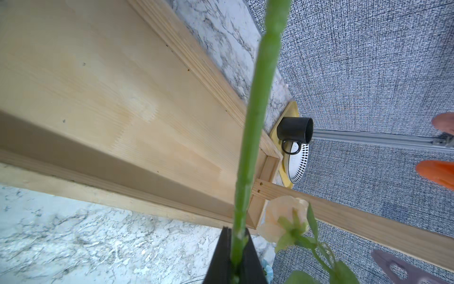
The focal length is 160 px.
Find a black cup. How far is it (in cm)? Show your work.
Position in the image: (295, 128)
Opposite edges: (277, 135), (312, 135)
Size in pixels = 312 - 277 = 35 px
Physical size ≈ 11.4 cm
Depth = focal length × physical size / size in pixels = 160 × 11.4 / 35 = 52.1 cm
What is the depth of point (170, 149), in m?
0.277
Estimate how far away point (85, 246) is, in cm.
21.1
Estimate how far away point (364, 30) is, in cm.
36.4
